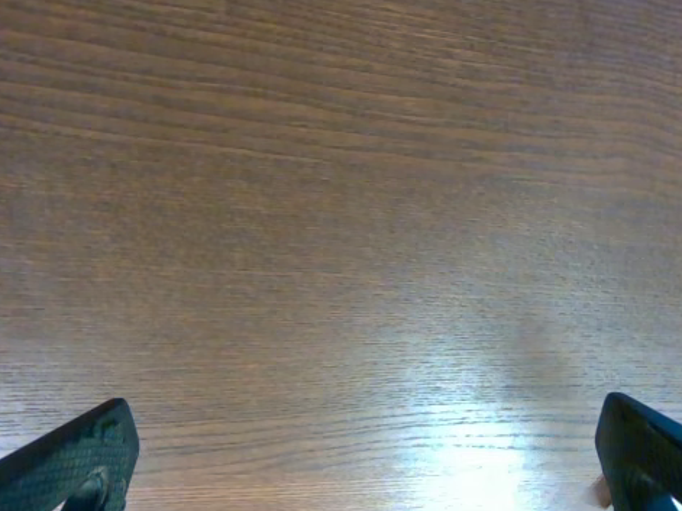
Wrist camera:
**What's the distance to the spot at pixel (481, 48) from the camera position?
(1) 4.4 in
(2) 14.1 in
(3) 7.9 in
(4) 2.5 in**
(3)

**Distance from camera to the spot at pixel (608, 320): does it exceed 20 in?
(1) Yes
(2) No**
(2)

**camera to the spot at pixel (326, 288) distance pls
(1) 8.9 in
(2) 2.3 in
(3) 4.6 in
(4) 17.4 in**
(1)

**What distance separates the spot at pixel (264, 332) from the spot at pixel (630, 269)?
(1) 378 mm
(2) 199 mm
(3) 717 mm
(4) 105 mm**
(2)

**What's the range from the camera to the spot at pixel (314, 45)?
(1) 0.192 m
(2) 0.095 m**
(1)

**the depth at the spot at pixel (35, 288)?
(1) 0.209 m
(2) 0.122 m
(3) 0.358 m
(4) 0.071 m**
(1)

